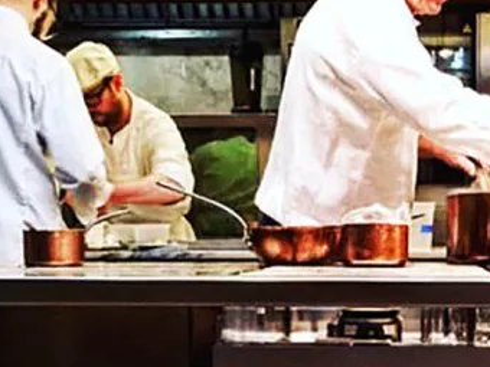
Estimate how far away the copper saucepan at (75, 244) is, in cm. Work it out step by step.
Edge pixels: (24, 234), (122, 214)
Physical span ≈ 17.3 cm
Span in the image = √((122 − 24)² + (234 − 214)²) = 100 px
Focal length ≈ 950 px
Distance from the camera = focal length × physical span / span in the image = 950 × 17.3 / 100 = 164.3 cm
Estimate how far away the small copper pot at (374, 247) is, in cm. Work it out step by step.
Edge pixels: (339, 244), (409, 245)
Physical span ≈ 11.2 cm
Span in the image = √((409 − 339)² + (245 − 244)²) = 70 px
Distance from the camera = focal length × physical span / span in the image = 950 × 11.2 / 70 = 152.0 cm
